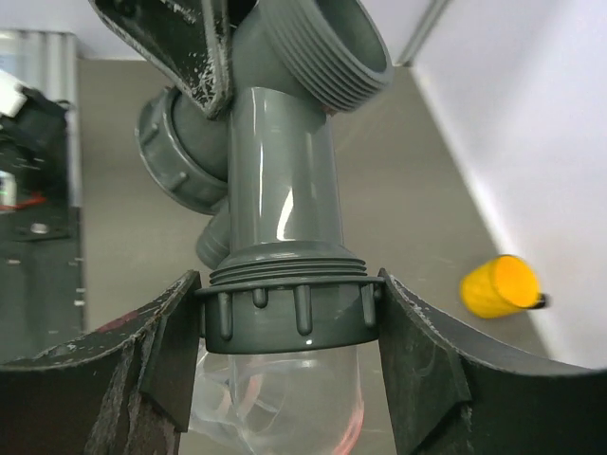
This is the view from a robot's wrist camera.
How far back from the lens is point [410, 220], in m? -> 0.689 meters
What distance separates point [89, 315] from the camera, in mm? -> 479 millimeters
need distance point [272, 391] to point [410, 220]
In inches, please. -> 23.9 inches
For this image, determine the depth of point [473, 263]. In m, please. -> 0.685 meters
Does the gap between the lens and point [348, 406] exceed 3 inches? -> yep
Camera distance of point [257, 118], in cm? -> 13.2 centimeters
